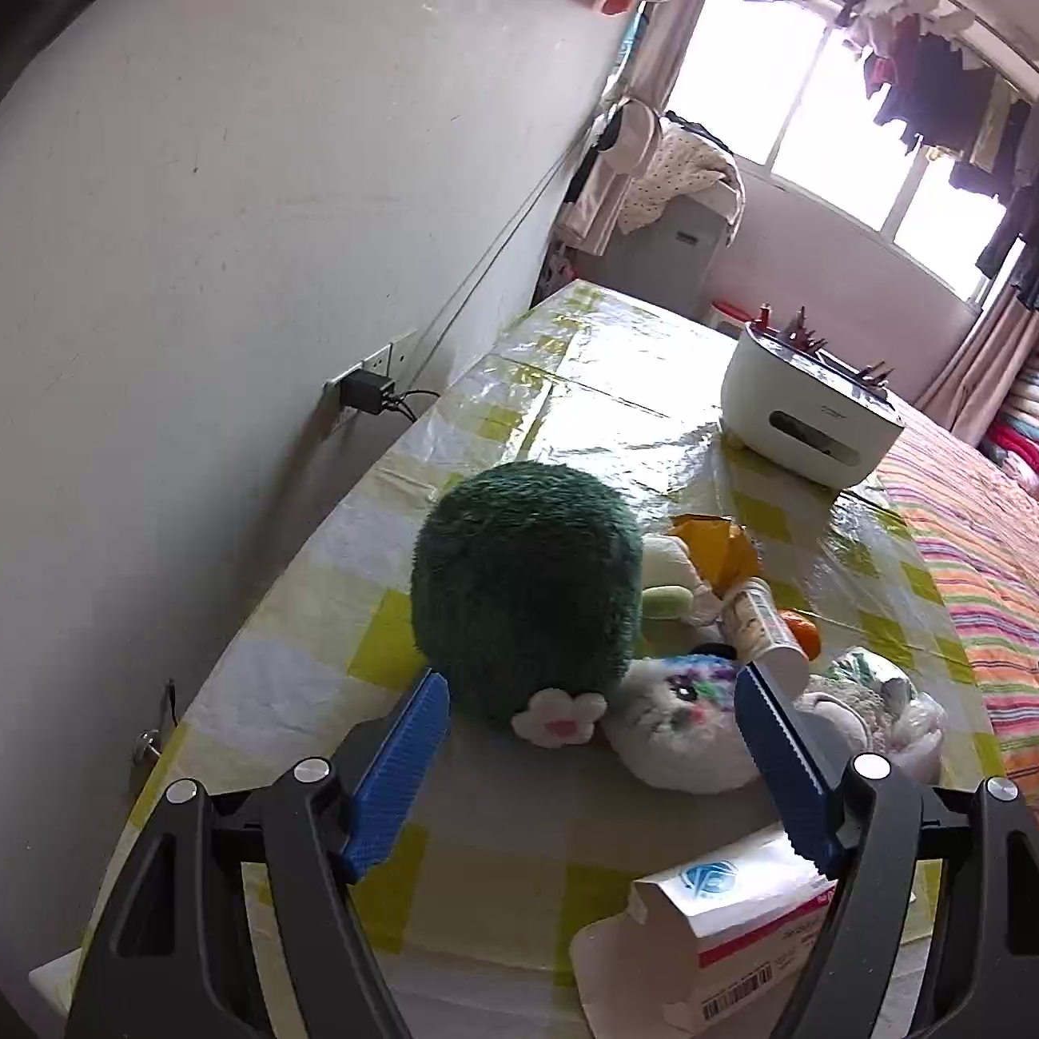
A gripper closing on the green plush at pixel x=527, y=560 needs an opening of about 3.5 inches.
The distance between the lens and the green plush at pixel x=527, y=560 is 6.4 inches.
